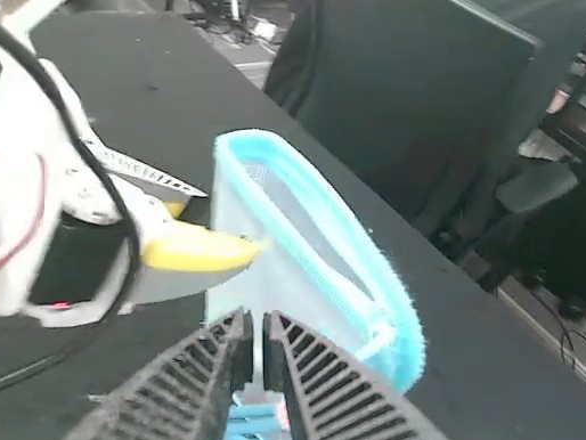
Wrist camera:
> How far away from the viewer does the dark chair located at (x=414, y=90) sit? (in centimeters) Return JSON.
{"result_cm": 73.7}
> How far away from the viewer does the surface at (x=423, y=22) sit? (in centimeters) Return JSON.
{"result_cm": 69.1}
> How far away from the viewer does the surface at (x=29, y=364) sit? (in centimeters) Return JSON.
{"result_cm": 33.9}
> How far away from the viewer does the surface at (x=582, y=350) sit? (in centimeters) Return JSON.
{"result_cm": 146.5}
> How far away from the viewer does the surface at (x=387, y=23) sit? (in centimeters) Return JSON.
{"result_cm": 72.6}
